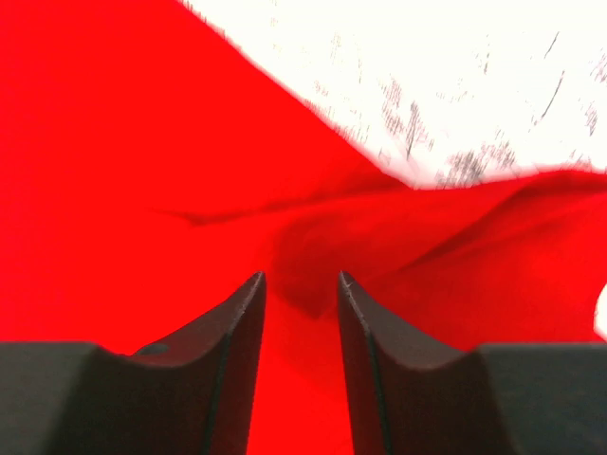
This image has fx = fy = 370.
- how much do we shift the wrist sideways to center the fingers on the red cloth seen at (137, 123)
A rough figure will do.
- 82 mm to the left.
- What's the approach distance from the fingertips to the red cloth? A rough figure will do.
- 79 mm.
